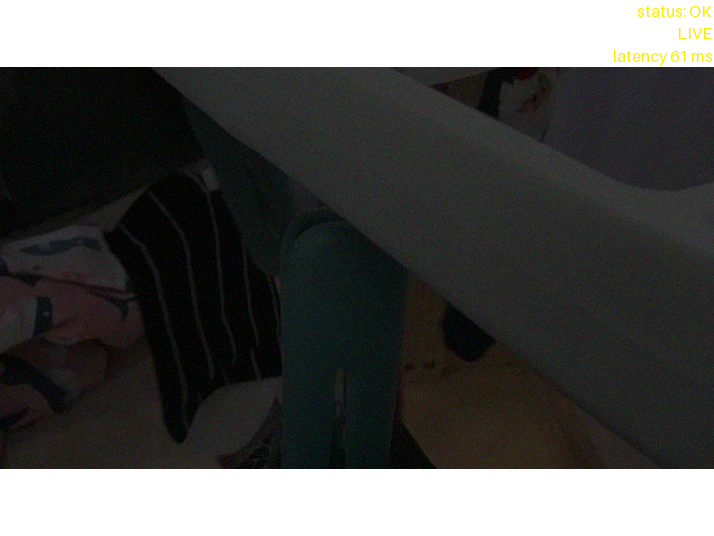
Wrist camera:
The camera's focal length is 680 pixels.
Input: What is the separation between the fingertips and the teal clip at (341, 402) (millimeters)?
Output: 53 mm.
